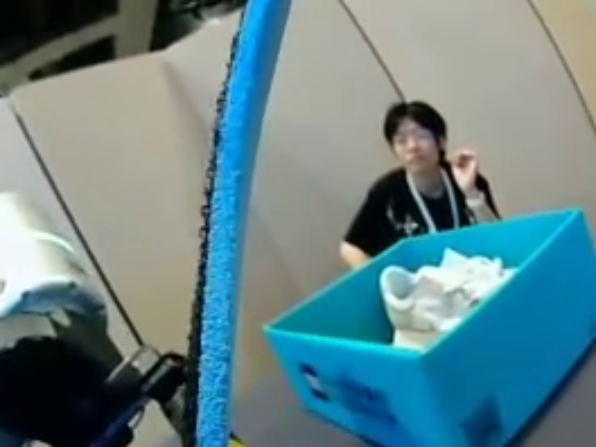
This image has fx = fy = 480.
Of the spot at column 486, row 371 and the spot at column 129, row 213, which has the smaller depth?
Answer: The spot at column 486, row 371.
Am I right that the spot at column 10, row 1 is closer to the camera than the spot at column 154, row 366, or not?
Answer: Nope.
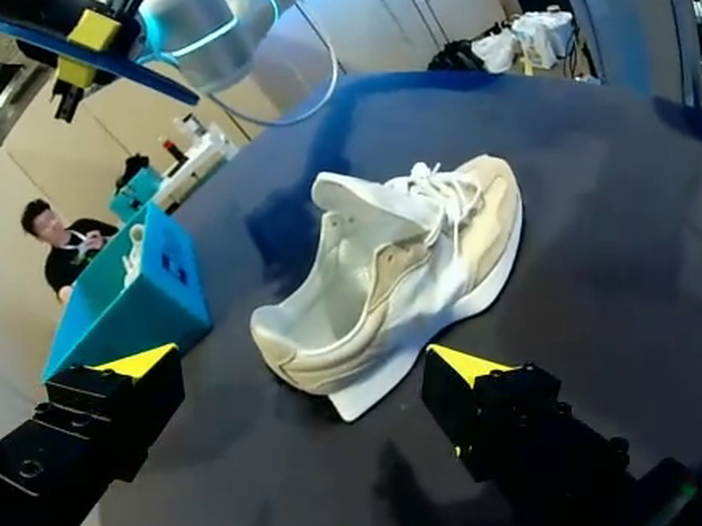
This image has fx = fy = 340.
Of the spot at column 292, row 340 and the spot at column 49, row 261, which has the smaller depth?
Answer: The spot at column 292, row 340.
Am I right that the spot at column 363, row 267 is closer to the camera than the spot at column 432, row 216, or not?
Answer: Nope.
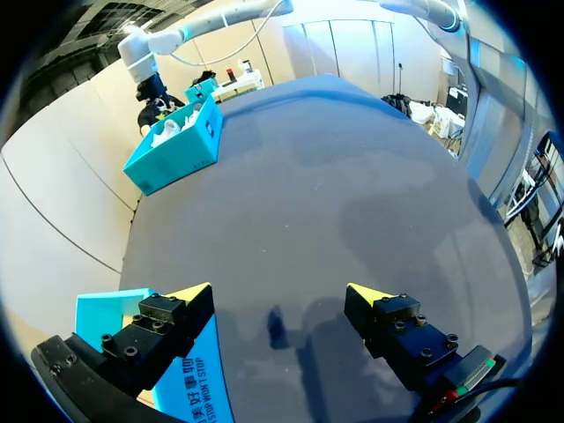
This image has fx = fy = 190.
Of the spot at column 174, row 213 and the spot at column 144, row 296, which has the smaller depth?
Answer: The spot at column 144, row 296.
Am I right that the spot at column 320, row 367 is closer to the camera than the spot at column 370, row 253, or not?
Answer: Yep.
